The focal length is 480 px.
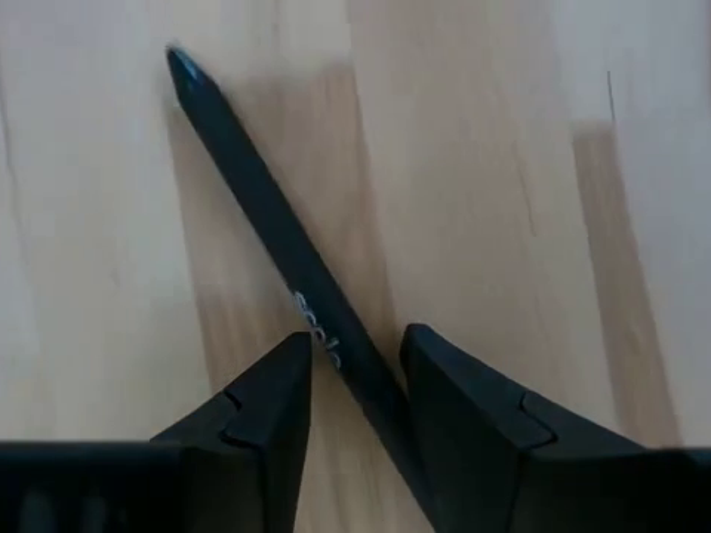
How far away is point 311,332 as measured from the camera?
89 millimetres

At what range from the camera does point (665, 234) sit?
81 mm

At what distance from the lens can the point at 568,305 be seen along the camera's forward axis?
8.3cm

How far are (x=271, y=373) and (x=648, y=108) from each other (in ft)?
0.247

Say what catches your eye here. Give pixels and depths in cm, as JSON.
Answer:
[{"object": "black pen", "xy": [271, 200], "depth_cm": 8.2}]

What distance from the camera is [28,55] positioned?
0.082 metres

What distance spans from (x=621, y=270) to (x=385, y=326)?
4.0cm

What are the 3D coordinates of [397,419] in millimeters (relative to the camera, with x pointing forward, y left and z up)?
(87, -7, -28)

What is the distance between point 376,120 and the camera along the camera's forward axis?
0.081m

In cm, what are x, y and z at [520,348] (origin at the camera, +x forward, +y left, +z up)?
(8.4, -2.8, -1.4)

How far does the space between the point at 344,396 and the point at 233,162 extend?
0.047m

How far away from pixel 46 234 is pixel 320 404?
6.2 centimetres

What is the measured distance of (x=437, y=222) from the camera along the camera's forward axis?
0.269ft

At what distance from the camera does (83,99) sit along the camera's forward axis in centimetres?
8.2

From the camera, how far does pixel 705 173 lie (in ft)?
0.263
